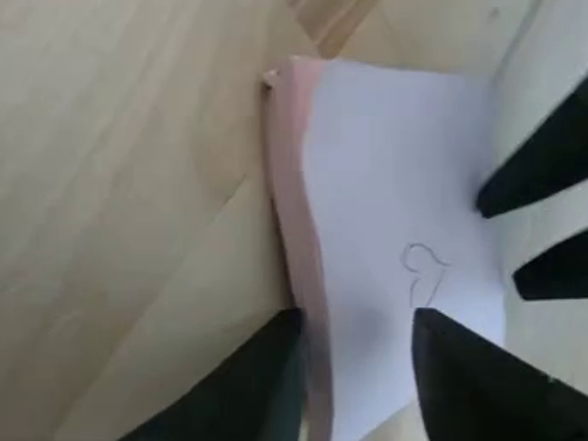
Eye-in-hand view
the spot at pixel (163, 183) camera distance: 8 cm.
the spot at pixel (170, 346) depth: 8 cm.
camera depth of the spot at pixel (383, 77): 11 cm.
